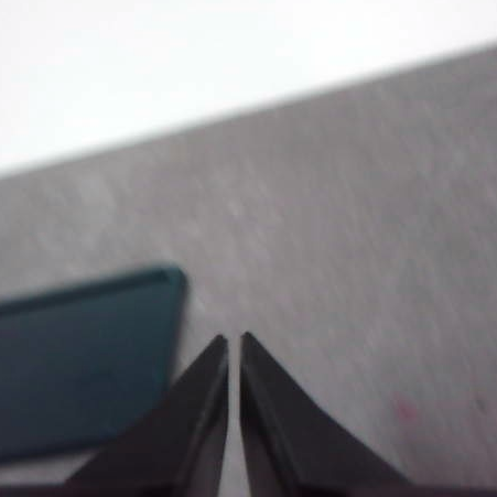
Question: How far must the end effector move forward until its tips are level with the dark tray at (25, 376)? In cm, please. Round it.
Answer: Something like 19 centimeters.

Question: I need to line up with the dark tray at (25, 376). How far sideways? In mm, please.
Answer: Roughly 147 millimeters to the left for the dark tray at (25, 376).

